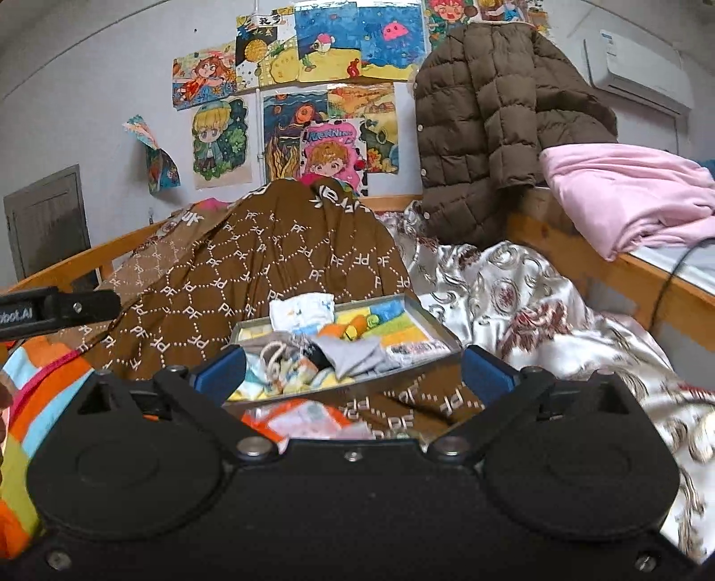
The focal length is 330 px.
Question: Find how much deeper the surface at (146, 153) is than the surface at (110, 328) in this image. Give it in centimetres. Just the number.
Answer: 81.1

